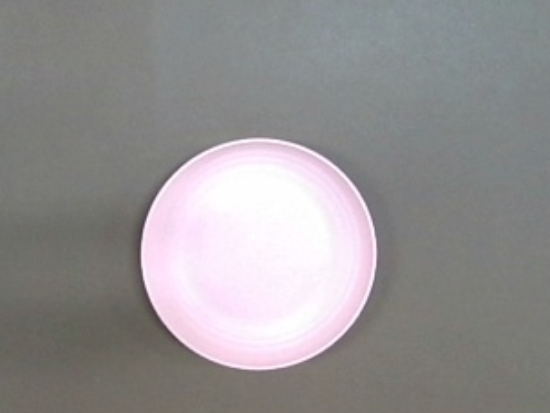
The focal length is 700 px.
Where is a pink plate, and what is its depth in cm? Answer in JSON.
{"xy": [259, 252], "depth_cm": 60.2}
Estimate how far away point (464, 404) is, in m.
0.625
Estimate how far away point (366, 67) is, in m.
0.587
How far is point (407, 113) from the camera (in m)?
0.591
